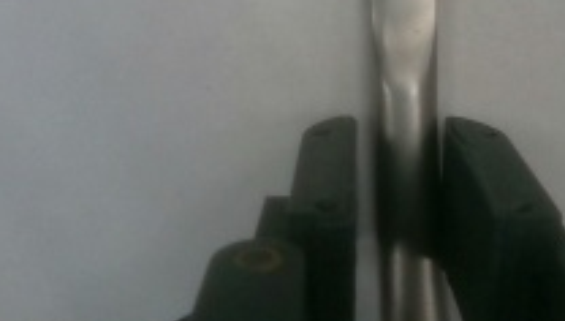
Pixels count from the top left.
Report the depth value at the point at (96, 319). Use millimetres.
118 millimetres.
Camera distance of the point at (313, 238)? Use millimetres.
70 millimetres.
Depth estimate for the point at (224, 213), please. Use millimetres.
112 millimetres.
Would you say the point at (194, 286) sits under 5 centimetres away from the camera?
No.
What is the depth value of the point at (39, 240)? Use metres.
0.117 metres.
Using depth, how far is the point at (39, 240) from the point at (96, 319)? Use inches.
0.7 inches.
